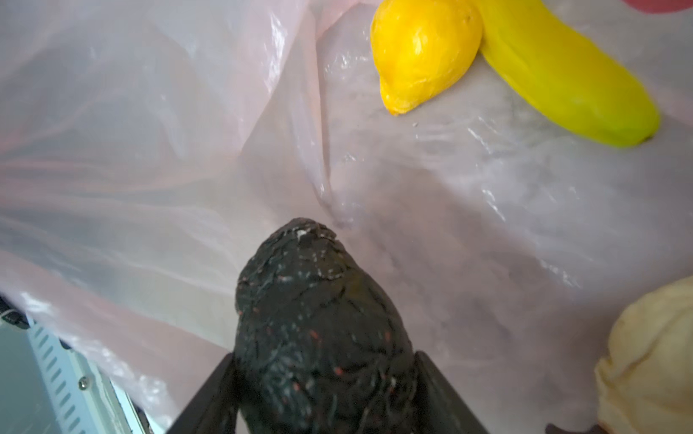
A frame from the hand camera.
Need depth of the avocado at (321, 327) from the camera.
a: 15.7 cm b: 3.4 cm c: 7.3 cm
c
Say the depth of the spot at (281, 413).
a: 3.3 cm b: 6.9 cm
b
depth check: the spot at (381, 65) vs the spot at (23, 360), which is farther
a: the spot at (381, 65) b: the spot at (23, 360)
b
From this vantage point, how far off is the spot at (146, 410)?
a: 21.5 cm b: 12.6 cm c: 36.5 cm d: 7.4 cm
a
Depth of the spot at (585, 142) from the viewer?
a: 15.8 cm b: 28.5 cm
a
Identify the one closer to the camera: the spot at (476, 78) or the spot at (184, 412).
a: the spot at (184, 412) b: the spot at (476, 78)
a
